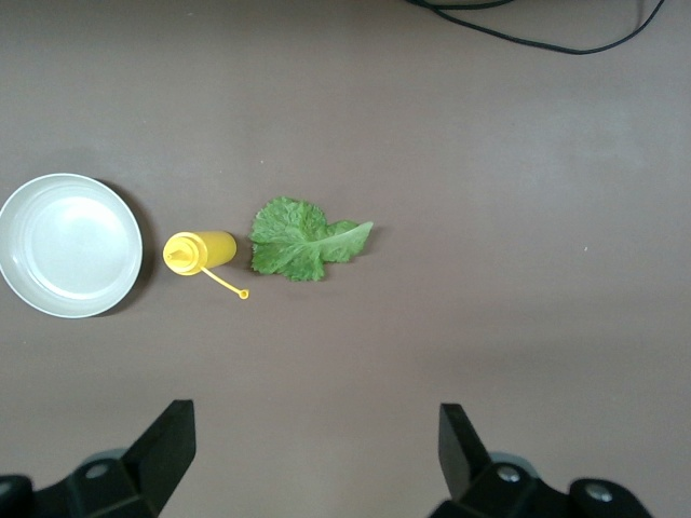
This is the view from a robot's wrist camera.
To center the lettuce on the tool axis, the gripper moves fifty-three millimetres to the left and forty millimetres up.
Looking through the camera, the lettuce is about five hundred seventy-two millimetres away.
